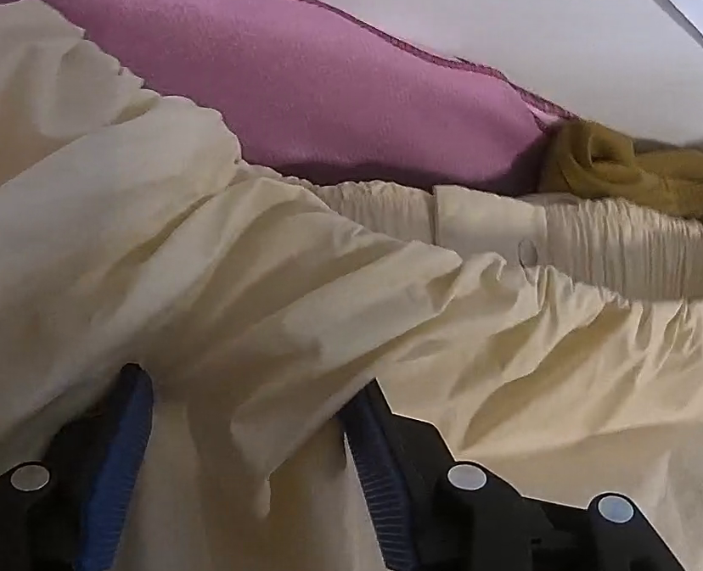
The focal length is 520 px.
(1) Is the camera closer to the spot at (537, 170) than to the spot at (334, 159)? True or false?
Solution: false
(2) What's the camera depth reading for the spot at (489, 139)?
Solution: ~19.8 cm
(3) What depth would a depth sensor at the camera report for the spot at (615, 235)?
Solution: ~20.2 cm
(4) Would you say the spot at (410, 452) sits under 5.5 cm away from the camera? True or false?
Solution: false
